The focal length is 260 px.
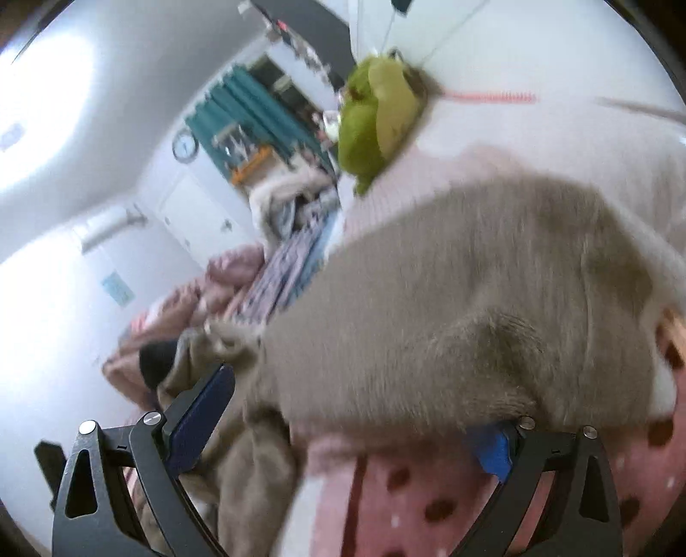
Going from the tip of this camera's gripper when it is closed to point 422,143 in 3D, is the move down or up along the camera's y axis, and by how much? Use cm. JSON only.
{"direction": "up", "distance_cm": 31.9}

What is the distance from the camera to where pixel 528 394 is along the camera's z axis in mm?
70

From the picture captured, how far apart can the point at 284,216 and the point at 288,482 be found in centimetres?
188.0

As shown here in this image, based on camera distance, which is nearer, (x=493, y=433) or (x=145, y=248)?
(x=493, y=433)

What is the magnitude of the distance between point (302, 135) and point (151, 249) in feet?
8.17

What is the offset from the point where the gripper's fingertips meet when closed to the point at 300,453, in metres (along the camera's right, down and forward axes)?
(-0.037, 0.113, 0.079)

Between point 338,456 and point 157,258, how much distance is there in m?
3.77

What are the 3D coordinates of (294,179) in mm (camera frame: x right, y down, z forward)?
(-327, -830, 1817)

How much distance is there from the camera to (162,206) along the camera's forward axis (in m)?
3.11

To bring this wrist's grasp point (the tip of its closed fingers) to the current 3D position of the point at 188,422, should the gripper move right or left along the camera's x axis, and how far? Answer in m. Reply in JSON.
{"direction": "left", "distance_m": 0.050}

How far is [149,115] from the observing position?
6.203 ft

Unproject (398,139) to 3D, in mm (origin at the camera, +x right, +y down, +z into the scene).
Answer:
(127, -325, 491)

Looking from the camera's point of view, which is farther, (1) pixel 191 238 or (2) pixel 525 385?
(1) pixel 191 238

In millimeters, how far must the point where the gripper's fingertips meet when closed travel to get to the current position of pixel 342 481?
122

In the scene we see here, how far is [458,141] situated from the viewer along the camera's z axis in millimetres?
312

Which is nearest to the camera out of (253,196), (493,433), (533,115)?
(493,433)

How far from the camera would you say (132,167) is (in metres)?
2.46

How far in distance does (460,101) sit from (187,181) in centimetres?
359.3

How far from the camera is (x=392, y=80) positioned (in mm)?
428

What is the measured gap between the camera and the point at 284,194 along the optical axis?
1.80 m

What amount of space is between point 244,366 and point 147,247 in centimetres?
349.5

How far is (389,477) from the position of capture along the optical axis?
148 mm

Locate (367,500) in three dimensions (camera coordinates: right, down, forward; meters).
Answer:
(0.020, 0.147, 0.142)

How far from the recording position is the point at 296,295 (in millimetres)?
634

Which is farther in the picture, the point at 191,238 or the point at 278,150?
the point at 191,238

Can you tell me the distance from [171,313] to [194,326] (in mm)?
143

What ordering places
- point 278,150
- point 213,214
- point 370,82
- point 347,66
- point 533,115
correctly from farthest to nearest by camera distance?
point 213,214 > point 278,150 > point 347,66 > point 370,82 > point 533,115
